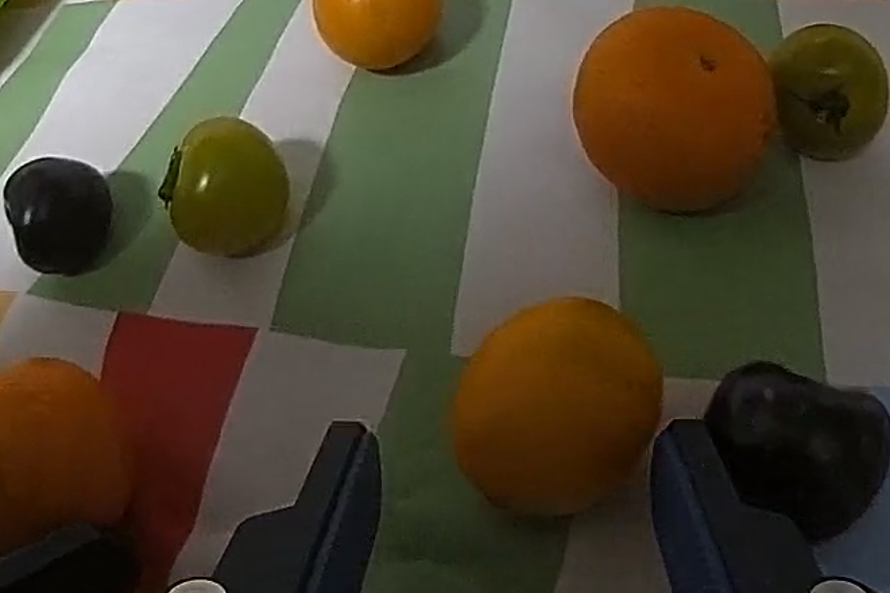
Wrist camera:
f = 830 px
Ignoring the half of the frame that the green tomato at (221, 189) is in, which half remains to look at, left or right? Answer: right
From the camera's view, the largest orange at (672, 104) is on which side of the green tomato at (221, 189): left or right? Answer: right
